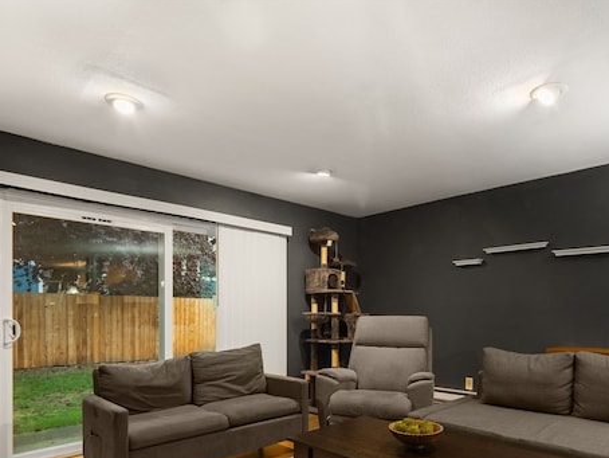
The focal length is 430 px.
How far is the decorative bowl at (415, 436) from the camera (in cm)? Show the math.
Edges: (388, 424), (440, 435)
Physical size ≈ 25.1 cm
Size in the image = sqrt((440 - 388)^2 + (435 - 424)^2) = 53 px
Depth = focal length * physical size / size in the image = 430 * 25.1 / 53 = 203.6 cm
